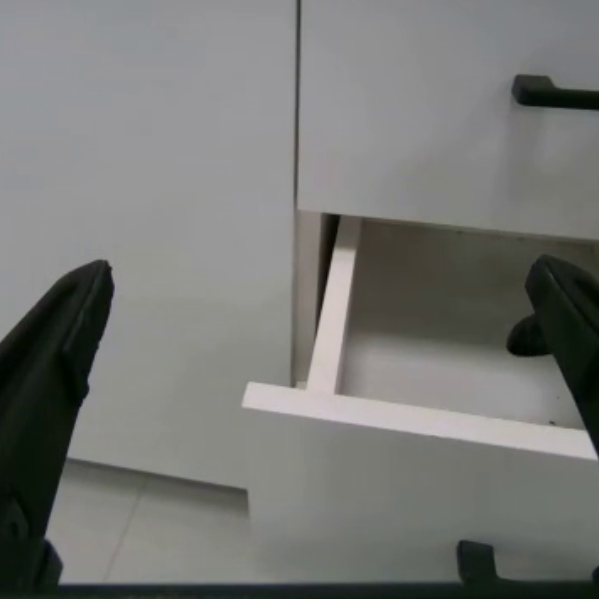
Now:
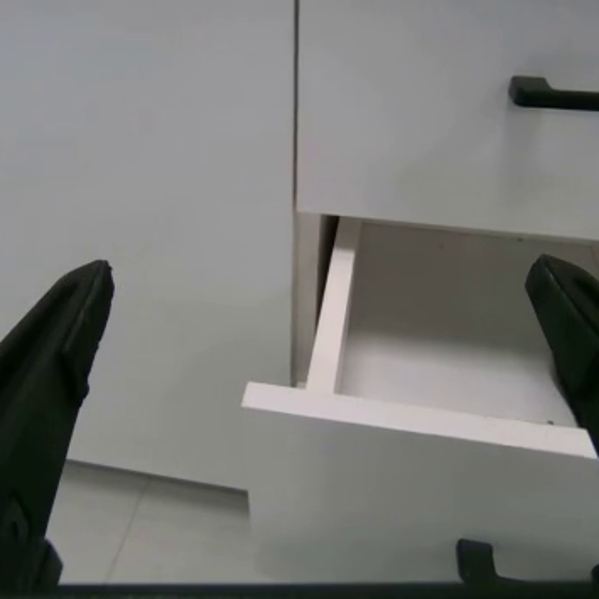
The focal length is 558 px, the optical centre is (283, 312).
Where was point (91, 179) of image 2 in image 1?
[91, 177]
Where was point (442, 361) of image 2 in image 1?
[443, 361]
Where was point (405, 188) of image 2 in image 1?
[407, 187]
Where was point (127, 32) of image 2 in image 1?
[127, 30]
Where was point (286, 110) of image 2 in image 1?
[286, 108]
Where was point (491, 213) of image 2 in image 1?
[493, 213]
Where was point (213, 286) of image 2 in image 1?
[213, 284]
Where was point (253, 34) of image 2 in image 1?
[254, 32]
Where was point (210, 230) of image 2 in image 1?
[210, 228]
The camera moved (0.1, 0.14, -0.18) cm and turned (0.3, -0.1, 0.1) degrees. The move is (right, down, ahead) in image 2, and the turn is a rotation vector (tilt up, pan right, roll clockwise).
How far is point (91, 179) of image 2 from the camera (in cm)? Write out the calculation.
Match in image 1: (91, 177)
Lens distortion: small
With the camera's turn undone = (91, 177) rotated by (-0.3, 0.1, -0.1) degrees = (92, 181)
Shift in y = 181 - 179 = 2 px, too small to triangulate
Depth ~ 45.8 cm
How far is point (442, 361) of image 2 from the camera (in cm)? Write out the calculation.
Match in image 1: (443, 361)
Lens distortion: small
With the camera's turn undone = (443, 361) rotated by (-0.3, 0.1, -0.1) degrees = (444, 364)
Shift in y = 364 - 361 = 3 px, too small to triangulate
Depth ~ 57.4 cm
